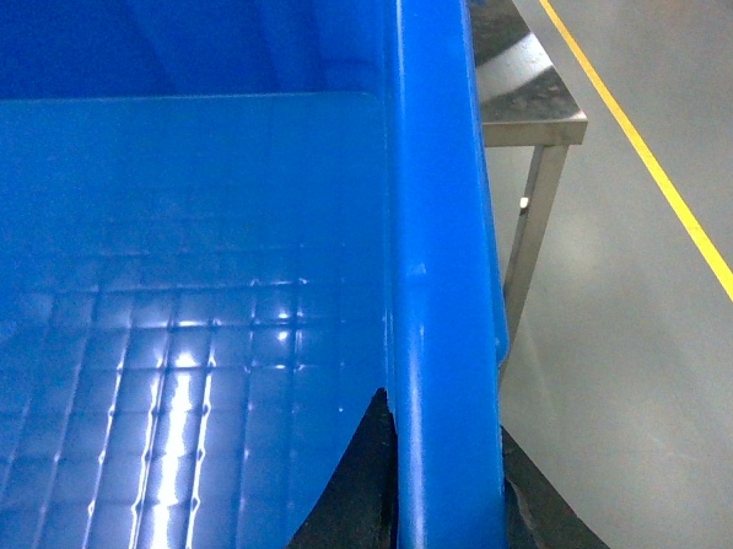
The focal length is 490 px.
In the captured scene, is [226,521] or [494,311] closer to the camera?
[494,311]

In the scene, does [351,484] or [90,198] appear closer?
[351,484]

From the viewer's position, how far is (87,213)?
0.28 meters

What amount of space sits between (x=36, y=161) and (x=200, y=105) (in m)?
0.10

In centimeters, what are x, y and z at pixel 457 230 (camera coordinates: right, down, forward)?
(1.5, -0.7, 8.3)

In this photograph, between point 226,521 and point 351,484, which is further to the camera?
point 226,521

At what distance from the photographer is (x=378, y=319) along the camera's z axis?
242 mm

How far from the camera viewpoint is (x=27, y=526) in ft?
0.71

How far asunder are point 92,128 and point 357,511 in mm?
313

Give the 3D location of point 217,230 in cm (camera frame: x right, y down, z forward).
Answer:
(-8.1, -2.4, 27.2)

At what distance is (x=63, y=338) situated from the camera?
251mm

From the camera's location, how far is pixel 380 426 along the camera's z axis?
0.08m

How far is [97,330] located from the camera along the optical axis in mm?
251

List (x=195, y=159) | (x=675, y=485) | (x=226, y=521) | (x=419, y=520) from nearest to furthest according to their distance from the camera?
(x=419, y=520) → (x=226, y=521) → (x=195, y=159) → (x=675, y=485)

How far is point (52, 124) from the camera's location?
306 millimetres

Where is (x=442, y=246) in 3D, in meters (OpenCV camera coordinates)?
(0.013, -0.005, 0.082)

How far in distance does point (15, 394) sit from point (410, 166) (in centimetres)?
24.7

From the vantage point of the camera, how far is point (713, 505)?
943 mm

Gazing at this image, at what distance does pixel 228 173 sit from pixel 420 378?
238 millimetres

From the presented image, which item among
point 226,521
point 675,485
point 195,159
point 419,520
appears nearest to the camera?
point 419,520

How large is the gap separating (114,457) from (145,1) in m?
0.23

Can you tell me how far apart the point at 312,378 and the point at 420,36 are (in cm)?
16.8

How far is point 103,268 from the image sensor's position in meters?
0.27
